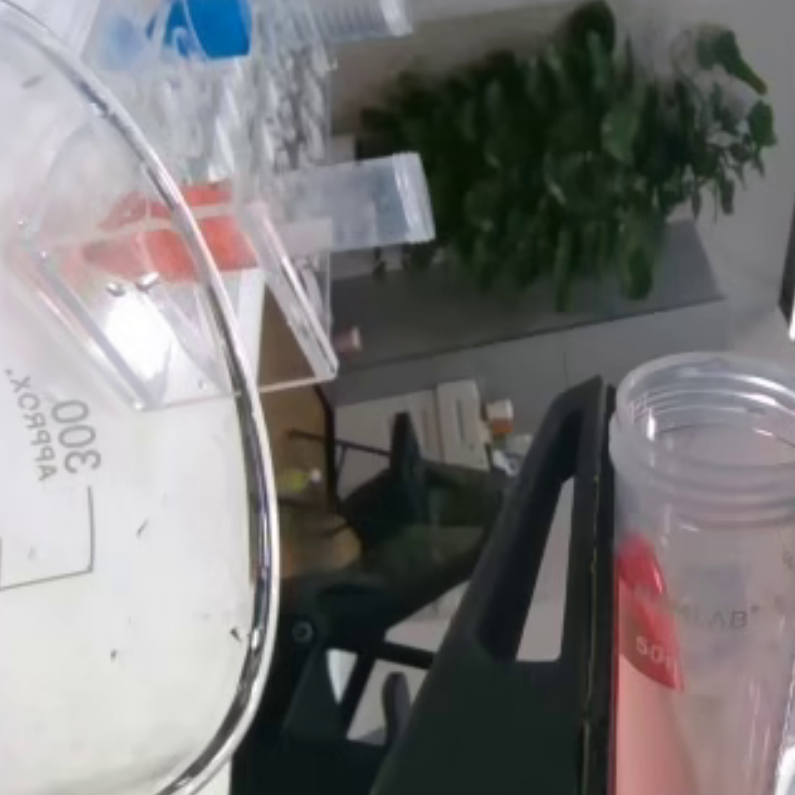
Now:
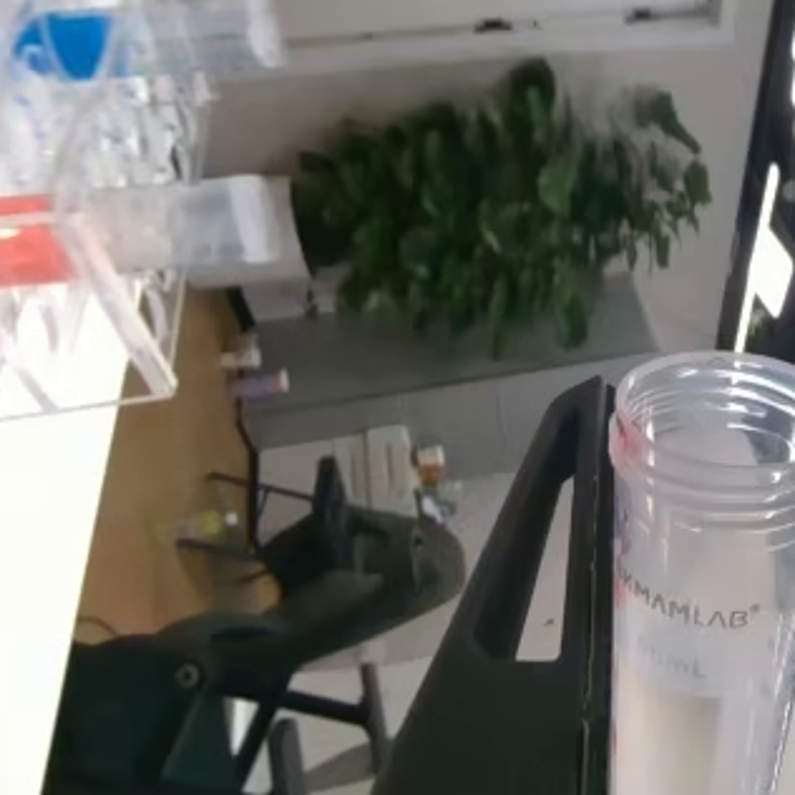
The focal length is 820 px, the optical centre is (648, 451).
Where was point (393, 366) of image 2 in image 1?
[460, 321]
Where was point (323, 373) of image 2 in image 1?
[393, 330]
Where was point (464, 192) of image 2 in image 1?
[526, 143]
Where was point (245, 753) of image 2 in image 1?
[348, 701]
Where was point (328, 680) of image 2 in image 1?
[416, 631]
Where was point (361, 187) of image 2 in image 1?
[424, 143]
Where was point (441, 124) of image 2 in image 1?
[502, 74]
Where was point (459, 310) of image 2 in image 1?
[524, 264]
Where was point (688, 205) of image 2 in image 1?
[753, 148]
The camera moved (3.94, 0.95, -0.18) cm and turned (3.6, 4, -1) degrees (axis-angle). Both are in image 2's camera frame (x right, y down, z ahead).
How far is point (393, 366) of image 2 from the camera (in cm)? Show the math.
Match in image 1: (460, 321)
Lens distortion: small
Without the rotation = (460, 321) rotated by (-3.6, -4, 1) degrees = (402, 368)
Shift in x = 402 - 393 = 9 px, too small to triangulate
Depth by eye ≈ 329.7 cm
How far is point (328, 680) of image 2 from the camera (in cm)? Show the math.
Match in image 1: (416, 631)
Lens distortion: small
Without the rotation = (416, 631) rotated by (-3.6, -4, 1) degrees = (345, 686)
Shift in x = 345 - 328 = 17 px
Pixels from centre = 345 - 648 = -303 px
Depth = (focal length × move right - pixels from centre × move ahead) / shift = (820 × 3.94 - (-303) × (-0.18)) / 17 = (3230.8 - 54.54) / 17 = 3176.26 / 17 = 186.8 cm
